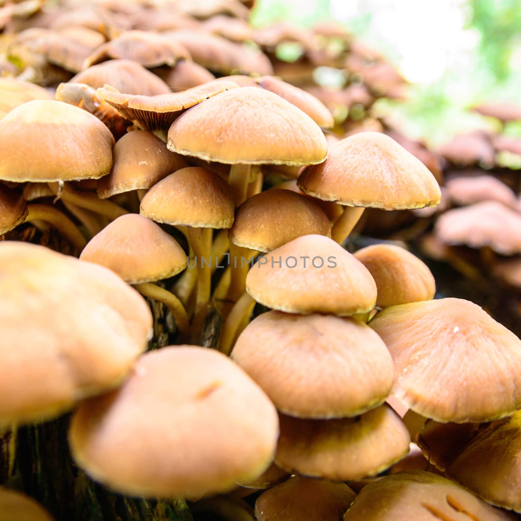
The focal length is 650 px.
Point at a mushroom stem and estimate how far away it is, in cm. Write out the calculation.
Location: (90, 201)
Opposite edges: (48, 183), (124, 215)
Size in the image = sqrt((124 - 48)^2 + (215 - 183)^2) = 82 px
Physical size ≈ 2.8 cm
Distance from the camera = focal length * physical size / size in the image = 650 * 2.8 / 82 = 22.2 cm
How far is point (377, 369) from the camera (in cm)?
16.8
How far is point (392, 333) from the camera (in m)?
0.20
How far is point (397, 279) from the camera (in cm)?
22.3
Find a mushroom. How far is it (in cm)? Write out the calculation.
Location: (176, 427)
Opposite edges: (70, 444), (275, 413)
Size in the image = sqrt((275 - 70)^2 + (444 - 413)^2) = 207 px
Physical size ≈ 4.4 cm
Distance from the camera = focal length * physical size / size in the image = 650 * 4.4 / 207 = 13.8 cm
